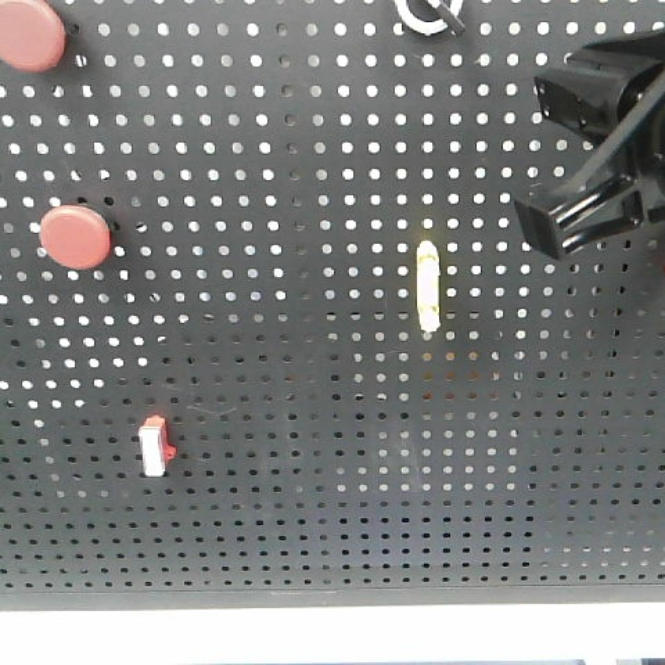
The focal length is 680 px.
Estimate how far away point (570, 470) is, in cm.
50.4
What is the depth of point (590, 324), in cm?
45.4
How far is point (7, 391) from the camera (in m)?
0.464
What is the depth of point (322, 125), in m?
0.393
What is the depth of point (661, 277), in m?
0.440
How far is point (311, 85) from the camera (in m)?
0.383
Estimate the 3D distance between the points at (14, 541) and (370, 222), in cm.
37.8
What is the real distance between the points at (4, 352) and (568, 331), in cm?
37.4
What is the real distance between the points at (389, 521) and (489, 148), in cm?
28.7
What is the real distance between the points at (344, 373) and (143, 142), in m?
0.190
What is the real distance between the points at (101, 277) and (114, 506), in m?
0.186
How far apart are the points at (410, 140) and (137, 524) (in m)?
0.355
